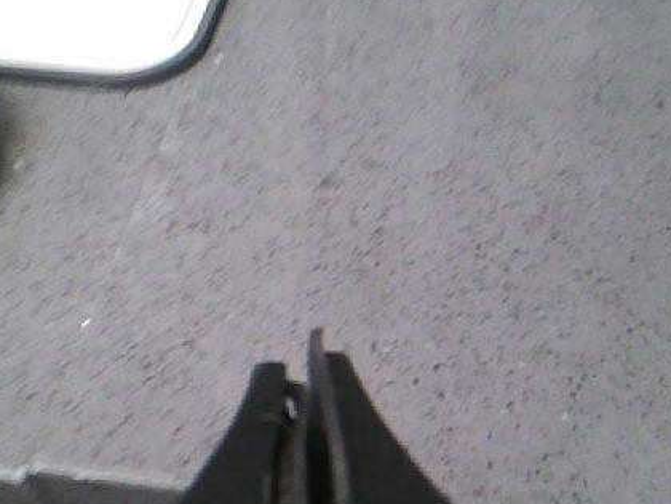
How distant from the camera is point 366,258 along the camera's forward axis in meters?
0.326

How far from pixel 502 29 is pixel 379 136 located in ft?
0.373

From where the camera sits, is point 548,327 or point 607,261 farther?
point 607,261

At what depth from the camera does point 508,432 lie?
27.7cm

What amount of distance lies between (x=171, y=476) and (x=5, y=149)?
189 millimetres

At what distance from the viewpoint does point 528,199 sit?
13.72 inches

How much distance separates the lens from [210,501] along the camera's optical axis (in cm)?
7.8

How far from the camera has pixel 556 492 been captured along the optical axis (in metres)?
0.264

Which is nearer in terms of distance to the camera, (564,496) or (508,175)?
(564,496)

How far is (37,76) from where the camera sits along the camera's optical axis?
398mm

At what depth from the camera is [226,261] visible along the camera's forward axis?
0.323 meters

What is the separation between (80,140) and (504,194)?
199 mm

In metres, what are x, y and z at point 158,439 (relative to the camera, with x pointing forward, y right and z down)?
(0.272, -0.061, 0.064)

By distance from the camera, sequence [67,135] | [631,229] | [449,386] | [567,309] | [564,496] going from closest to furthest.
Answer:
[564,496] → [449,386] → [567,309] → [631,229] → [67,135]

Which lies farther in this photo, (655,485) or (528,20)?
(528,20)

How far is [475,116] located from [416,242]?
0.089 m

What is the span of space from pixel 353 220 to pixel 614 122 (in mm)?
140

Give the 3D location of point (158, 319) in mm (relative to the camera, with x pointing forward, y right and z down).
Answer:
(304, -69, 26)

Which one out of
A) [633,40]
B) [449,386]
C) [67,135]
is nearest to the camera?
[449,386]

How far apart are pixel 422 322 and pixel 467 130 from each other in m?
0.116

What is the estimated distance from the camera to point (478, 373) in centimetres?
29.1

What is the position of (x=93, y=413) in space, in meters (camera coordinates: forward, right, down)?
(0.278, -0.085, 0.057)

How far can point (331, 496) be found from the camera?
3.34 inches
